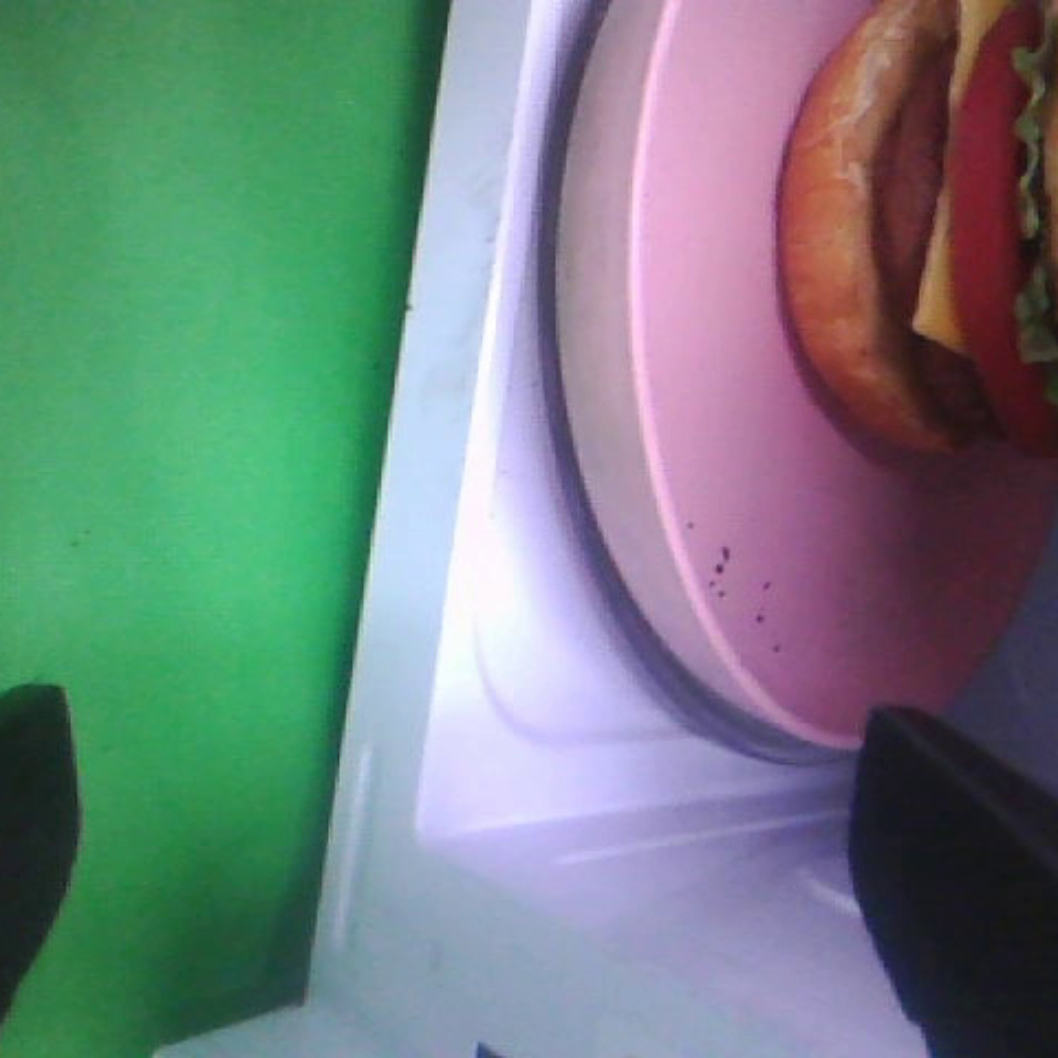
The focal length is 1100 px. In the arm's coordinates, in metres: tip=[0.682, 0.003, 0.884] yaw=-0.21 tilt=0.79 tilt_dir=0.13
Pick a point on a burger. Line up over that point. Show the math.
Burger: pixel (979, 197)
Going straight down, the gripper lands at: (31, 601)
Offset right in the image: about 0.156 m
Offset up in the image: about 0.078 m
Image right, in the arm's axes = (cos(yaw), sin(yaw)) = (cos(-0.21), sin(-0.21)) = (0.978, -0.208)
Image up, in the arm's axes = (-sin(yaw), cos(yaw)) = (0.208, 0.978)
Move = offset right * image right + offset up * image up = 0.156 * (0.978, -0.208) + 0.078 * (0.208, 0.978) = (0.169, 0.044) m
New position = tip + move = (0.682, 0.003) + (0.169, 0.044) = (0.851, 0.047) m
Distance to move = sqrt(0.169^2 + 0.044^2) = 0.175 m
Already lined up (within 0.02 m)? 0.175 >= 0.02, so no
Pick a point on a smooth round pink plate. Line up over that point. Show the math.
Smooth round pink plate: pixel (827, 574)
Going straight down, the gripper lands at: (31, 601)
Offset right in the image: about 0.175 m
Offset up in the image: about -0.010 m (measured parallel to the ground, though from here the point appears above the landing spot)
Image right, in the arm's axes = (cos(yaw), sin(yaw)) = (cos(-0.21), sin(-0.21)) = (0.978, -0.208)
Image up, in the arm's axes = (-sin(yaw), cos(yaw)) = (0.208, 0.978)
Move = offset right * image right + offset up * image up = 0.175 * (0.978, -0.208) + (-0.010) * (0.208, 0.978) = (0.169, -0.046) m
New position = tip + move = (0.682, 0.003) + (0.169, -0.046) = (0.851, -0.043) m
Distance to move = sqrt(0.169^2 + (-0.046)^2) = 0.175 m
Already lined up (within 0.02 m)? 0.175 >= 0.02, so no
